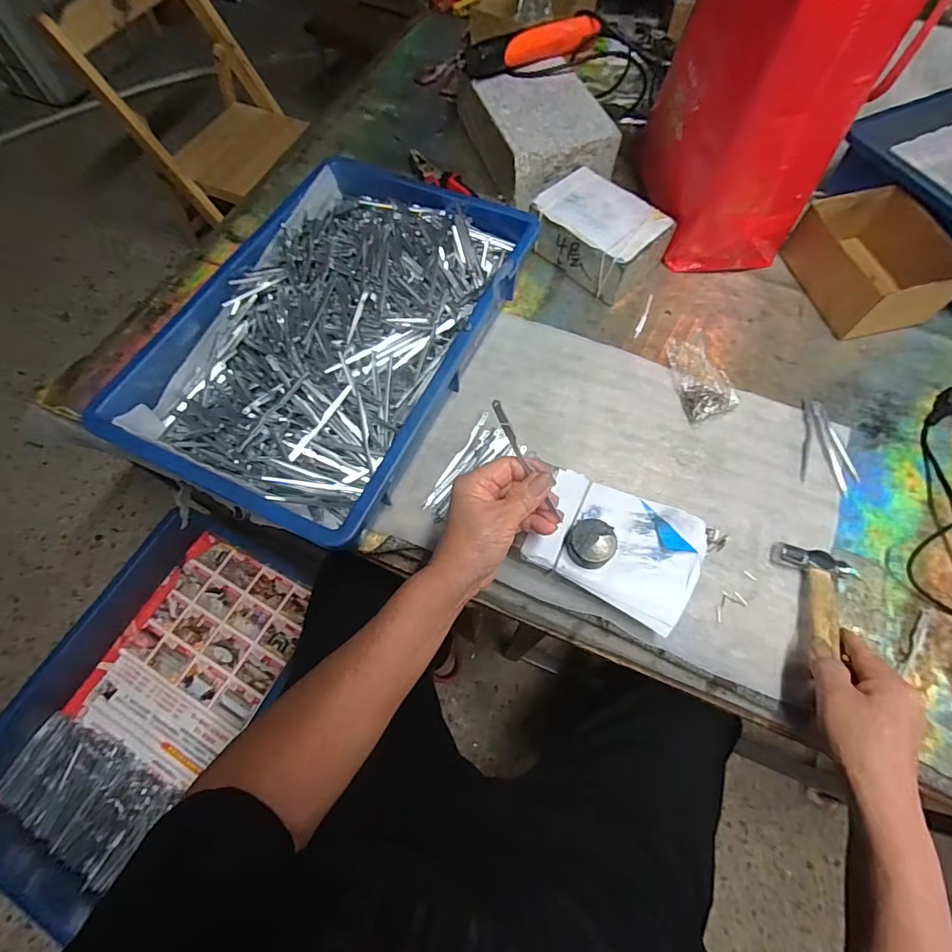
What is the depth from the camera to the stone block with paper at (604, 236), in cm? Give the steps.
Edge pixels: (540, 192), (648, 274)
True size across the line of sight ≈ 16.7 cm
Size in pixels = sqrt((648 - 540)^2 + (274 - 192)^2) = 136 px
Focal length ≈ 470 px
Distance from the camera = focal length * true size / size in pixels = 470 * 16.7 / 136 = 57.7 cm
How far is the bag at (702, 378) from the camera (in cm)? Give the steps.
Edge pixels: (676, 328), (717, 417)
True size across the line of sight ≈ 10.6 cm
Size in pixels = sqrt((717 - 676)^2 + (417 - 328)^2) = 98 px
Distance from the camera = focal length * true size / size in pixels = 470 * 10.6 / 98 = 50.8 cm
